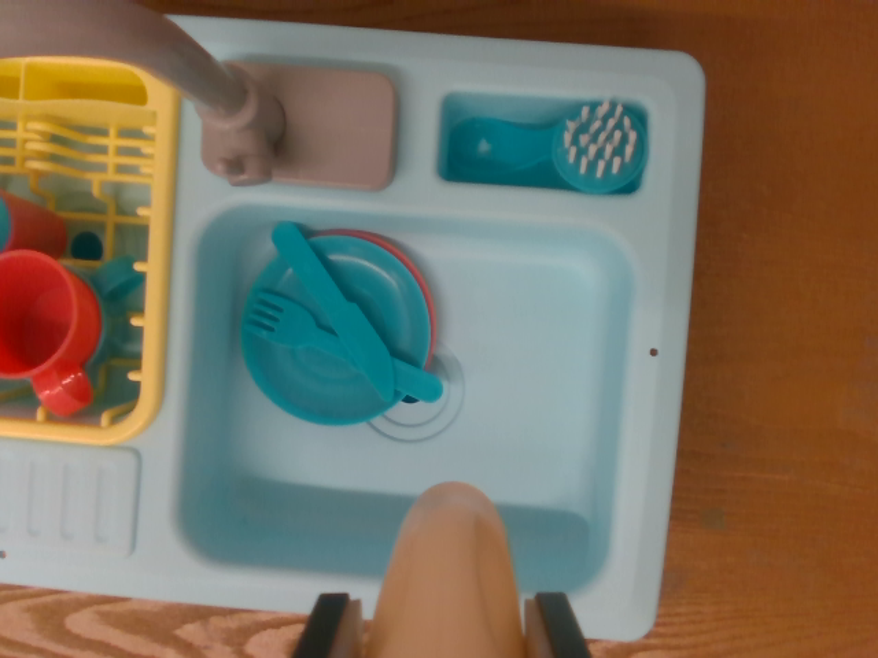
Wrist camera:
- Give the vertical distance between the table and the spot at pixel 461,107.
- 0.081 m
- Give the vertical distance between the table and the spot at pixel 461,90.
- 0.100 m
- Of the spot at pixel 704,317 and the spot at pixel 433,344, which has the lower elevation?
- the spot at pixel 704,317
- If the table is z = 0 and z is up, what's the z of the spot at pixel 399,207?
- 0.099 m
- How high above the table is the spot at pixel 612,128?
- 0.104 m
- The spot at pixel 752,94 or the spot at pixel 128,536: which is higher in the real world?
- the spot at pixel 128,536
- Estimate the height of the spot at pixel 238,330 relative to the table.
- 0.049 m
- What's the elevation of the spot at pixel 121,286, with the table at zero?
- 0.082 m
